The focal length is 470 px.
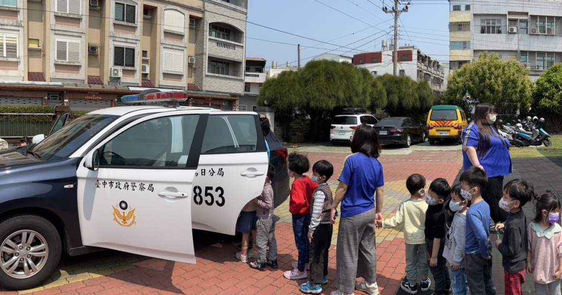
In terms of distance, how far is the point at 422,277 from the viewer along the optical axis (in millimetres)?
4403

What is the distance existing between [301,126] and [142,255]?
1890 cm

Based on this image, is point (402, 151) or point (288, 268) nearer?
point (288, 268)

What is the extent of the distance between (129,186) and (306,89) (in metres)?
18.7

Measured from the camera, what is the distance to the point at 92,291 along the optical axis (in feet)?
14.7

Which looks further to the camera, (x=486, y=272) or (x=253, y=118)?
(x=253, y=118)

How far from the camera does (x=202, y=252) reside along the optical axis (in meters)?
5.67

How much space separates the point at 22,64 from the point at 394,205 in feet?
70.3

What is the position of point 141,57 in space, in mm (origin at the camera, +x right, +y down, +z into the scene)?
(-7756, -5034, 27489)

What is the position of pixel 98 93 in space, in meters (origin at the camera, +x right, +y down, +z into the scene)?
(-9.27, -2.75, 25.10)

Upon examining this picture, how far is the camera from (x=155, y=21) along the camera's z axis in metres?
27.8

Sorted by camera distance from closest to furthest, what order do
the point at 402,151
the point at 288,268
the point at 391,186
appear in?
1. the point at 288,268
2. the point at 391,186
3. the point at 402,151

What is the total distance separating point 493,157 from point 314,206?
2080 millimetres

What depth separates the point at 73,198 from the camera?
455 centimetres

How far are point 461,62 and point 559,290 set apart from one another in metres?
46.9

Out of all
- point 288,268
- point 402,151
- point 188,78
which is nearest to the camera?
point 288,268

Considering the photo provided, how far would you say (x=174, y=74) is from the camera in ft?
94.9

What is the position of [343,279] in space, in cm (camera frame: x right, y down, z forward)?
(56, 119, 420)

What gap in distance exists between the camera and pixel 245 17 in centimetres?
3270

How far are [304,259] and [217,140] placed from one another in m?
1.62

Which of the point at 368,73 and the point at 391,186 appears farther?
the point at 368,73

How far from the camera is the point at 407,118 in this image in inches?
812

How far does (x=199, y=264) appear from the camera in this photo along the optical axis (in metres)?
5.26
